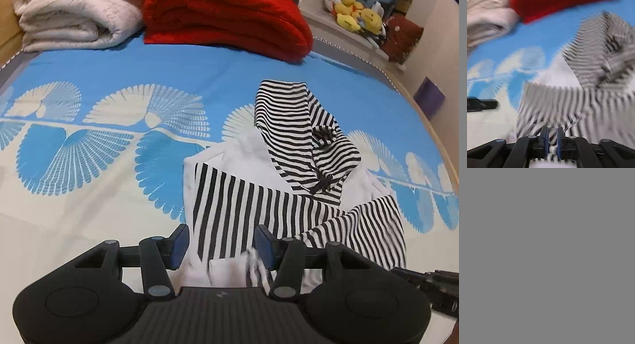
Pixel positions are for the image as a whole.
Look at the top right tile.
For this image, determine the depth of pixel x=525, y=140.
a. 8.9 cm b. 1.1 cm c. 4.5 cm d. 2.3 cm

a. 8.9 cm

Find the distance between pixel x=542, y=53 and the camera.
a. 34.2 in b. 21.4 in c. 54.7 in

b. 21.4 in

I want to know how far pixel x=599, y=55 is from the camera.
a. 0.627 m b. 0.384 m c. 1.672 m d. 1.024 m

b. 0.384 m

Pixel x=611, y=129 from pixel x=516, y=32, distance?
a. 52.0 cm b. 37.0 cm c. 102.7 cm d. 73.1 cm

d. 73.1 cm

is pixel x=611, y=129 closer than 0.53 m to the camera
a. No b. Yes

b. Yes

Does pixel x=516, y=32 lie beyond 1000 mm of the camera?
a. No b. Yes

a. No

